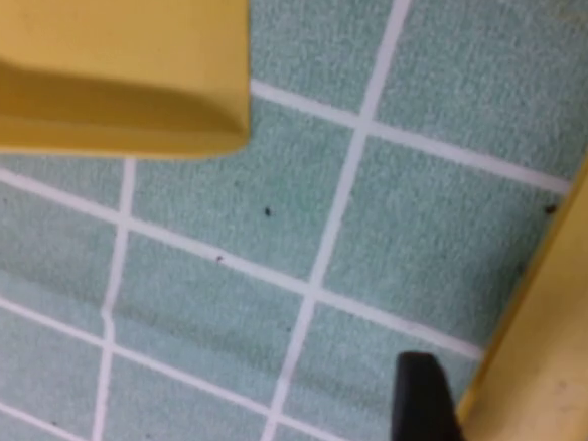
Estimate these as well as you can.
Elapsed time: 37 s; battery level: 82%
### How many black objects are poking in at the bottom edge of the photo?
There is one black object at the bottom edge.

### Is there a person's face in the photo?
No, there isn't.

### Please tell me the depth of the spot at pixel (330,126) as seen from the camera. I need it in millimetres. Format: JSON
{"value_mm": 122}

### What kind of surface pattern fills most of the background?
Blue-green with a pale grid

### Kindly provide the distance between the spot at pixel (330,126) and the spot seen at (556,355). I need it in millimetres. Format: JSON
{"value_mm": 59}

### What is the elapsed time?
The elapsed time is 37 s.

